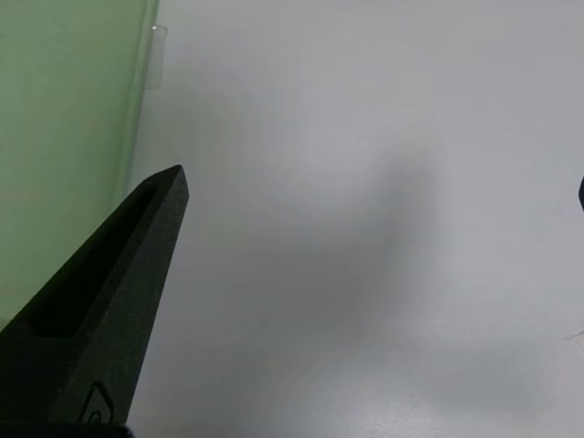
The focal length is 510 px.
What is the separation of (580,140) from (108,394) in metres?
0.226

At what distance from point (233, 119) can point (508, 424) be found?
0.173m

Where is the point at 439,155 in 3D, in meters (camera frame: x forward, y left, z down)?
(0.225, -0.067, -0.029)

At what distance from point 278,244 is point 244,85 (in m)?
0.074

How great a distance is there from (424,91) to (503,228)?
0.235 feet

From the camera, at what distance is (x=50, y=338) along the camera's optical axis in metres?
0.074

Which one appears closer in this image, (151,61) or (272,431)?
(272,431)

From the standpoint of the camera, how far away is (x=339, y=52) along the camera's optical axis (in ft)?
0.771

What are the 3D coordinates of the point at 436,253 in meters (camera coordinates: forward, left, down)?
(0.216, -0.063, 0.015)

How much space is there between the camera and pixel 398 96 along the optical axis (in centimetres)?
23.0

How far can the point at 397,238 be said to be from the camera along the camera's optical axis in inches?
8.57

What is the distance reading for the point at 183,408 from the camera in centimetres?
20.6

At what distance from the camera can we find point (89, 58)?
23.3cm

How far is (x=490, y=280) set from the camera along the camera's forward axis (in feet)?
0.701

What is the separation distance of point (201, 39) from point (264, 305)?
124mm

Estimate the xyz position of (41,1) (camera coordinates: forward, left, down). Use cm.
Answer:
(23.9, 11.3, -9.9)

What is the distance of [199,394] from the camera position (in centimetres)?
20.7

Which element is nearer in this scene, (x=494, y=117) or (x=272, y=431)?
(x=272, y=431)

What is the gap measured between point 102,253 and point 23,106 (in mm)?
171

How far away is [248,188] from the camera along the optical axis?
8.79 inches
